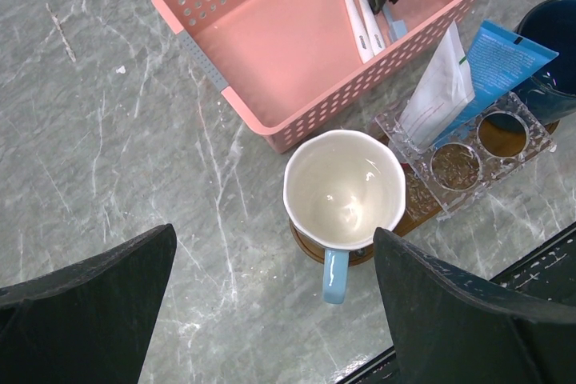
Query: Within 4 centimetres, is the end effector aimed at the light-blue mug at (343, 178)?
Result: No.
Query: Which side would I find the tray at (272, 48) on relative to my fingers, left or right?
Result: I'm going with left.
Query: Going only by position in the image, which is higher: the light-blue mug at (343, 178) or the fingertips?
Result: In the image, the light-blue mug at (343, 178) appears higher than the fingertips.
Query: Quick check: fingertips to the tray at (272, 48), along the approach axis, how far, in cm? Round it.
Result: The tray at (272, 48) is 32 centimetres ahead.
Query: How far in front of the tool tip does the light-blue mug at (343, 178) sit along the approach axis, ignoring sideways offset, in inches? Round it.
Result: It's 4 inches.
